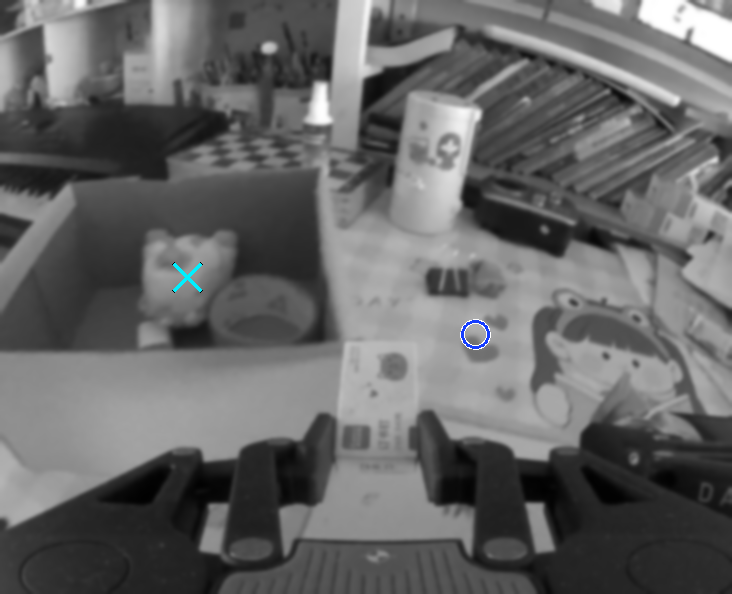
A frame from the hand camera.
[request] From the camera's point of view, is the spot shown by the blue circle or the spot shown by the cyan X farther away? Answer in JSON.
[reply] {"value": "spot shown by the blue circle"}
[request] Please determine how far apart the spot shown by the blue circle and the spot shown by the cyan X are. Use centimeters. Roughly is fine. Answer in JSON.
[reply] {"value_cm": 25}
